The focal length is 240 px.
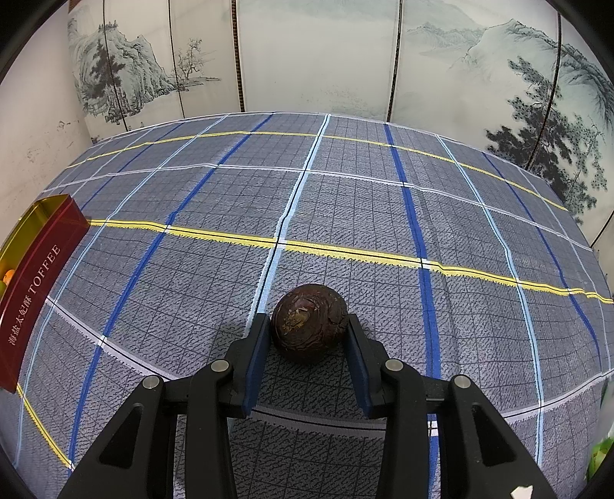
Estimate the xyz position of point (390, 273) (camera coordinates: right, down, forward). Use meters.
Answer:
(0.057, 0.008, 0.149)

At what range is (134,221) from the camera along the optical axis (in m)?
0.188

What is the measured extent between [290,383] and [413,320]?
79 mm

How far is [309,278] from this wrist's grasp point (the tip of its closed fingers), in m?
0.031

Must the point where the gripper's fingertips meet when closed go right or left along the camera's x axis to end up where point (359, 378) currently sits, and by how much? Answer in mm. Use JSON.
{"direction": "right", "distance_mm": 19}

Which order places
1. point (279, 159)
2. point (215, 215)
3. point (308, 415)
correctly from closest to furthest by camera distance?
point (308, 415), point (215, 215), point (279, 159)

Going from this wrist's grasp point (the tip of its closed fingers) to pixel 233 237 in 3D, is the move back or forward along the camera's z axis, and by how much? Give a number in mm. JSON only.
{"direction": "forward", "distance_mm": 42}

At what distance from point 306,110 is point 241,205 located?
2.114 ft

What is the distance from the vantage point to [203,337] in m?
0.122

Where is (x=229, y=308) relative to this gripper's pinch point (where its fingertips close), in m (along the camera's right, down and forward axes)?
(-0.046, -0.008, 0.005)

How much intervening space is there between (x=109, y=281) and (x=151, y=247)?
48mm

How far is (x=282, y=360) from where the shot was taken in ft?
0.377

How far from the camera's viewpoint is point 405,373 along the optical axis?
0.228 feet

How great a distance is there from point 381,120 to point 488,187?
0.519 m

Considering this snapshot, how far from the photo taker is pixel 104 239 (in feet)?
0.576

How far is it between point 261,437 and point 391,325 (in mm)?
93

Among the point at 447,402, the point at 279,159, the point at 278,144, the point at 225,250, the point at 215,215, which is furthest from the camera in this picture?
the point at 278,144

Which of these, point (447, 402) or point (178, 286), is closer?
point (447, 402)

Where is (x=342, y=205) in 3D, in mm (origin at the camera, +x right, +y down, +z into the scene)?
(32, -47, 194)

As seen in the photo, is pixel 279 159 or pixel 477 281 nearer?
pixel 477 281

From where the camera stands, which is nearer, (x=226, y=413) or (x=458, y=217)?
(x=226, y=413)

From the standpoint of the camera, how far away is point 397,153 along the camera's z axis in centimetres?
27.0

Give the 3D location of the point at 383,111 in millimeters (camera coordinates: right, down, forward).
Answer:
(248, -466, 599)

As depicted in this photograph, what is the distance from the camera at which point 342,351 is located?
0.385 feet

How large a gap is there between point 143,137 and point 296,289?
1.705ft

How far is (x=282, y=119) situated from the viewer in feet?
1.169

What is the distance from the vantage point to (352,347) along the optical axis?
0.092 m
